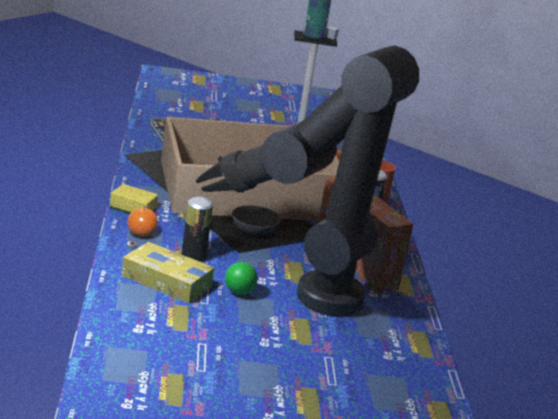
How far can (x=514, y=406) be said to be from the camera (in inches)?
142.62

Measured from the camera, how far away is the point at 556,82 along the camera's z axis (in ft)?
16.897

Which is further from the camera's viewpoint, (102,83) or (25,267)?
(102,83)

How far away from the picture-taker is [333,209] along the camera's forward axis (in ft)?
6.989

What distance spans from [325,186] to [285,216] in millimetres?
173

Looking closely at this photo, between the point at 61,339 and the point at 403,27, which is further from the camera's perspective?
the point at 403,27

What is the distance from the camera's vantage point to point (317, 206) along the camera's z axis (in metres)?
2.561

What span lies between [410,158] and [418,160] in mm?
45

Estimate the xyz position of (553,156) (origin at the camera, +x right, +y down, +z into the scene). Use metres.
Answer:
(1.329, -0.256, 5.261)

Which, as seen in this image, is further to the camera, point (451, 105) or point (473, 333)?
point (451, 105)

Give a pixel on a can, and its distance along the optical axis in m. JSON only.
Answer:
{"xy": [197, 229], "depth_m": 2.261}

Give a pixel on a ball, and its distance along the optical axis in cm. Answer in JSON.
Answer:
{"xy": [241, 278], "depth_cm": 216.7}

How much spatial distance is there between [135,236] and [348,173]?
54.4 centimetres

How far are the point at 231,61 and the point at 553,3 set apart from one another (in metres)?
1.951

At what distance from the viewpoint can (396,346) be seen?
2114 millimetres

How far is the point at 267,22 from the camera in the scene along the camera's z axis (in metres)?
6.019

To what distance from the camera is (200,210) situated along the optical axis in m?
2.244

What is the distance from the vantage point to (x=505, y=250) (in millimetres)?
4714

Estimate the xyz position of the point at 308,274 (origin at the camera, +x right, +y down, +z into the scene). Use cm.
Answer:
(6.1, 13.5, 225.5)
